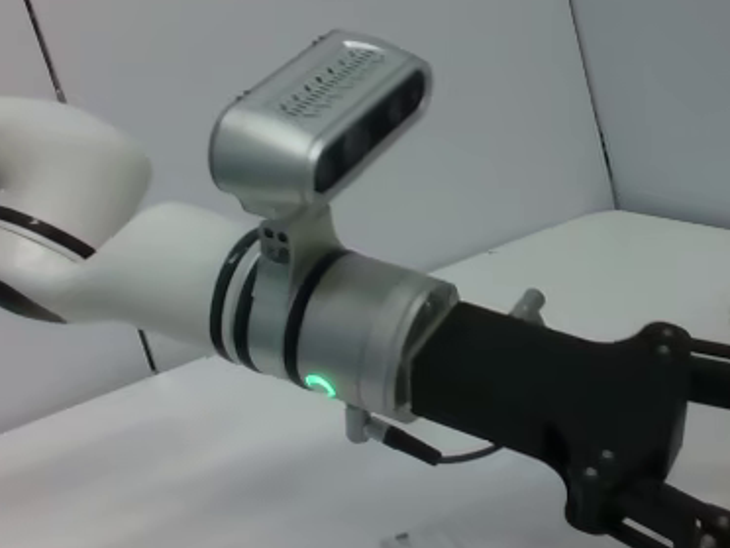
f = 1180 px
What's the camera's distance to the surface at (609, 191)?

approx. 39.2 inches

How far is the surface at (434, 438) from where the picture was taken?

approx. 24.8 inches

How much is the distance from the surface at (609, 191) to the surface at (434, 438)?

approx. 17.1 inches

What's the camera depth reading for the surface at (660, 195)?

approx. 36.7 inches

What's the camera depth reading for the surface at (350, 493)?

approx. 23.4 inches

